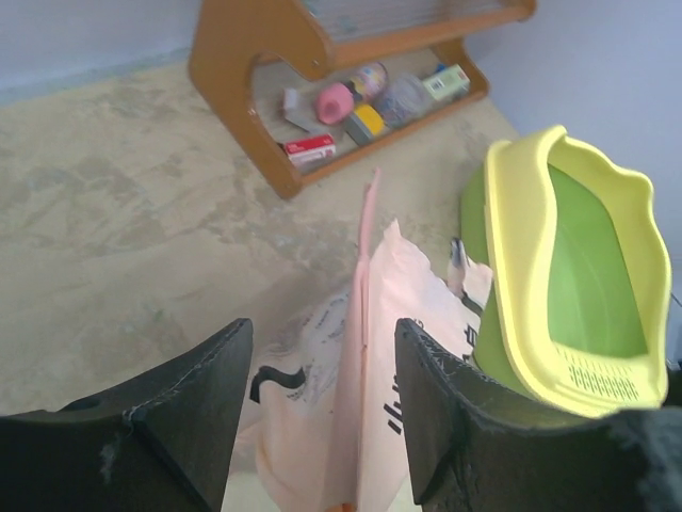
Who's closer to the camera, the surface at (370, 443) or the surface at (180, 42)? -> The surface at (370, 443)
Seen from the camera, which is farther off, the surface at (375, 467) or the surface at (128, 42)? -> The surface at (128, 42)
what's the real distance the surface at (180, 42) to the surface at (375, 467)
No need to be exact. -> About 498 mm
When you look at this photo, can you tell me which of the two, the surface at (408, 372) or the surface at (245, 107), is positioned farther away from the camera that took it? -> The surface at (245, 107)
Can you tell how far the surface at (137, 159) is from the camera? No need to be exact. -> About 401 mm
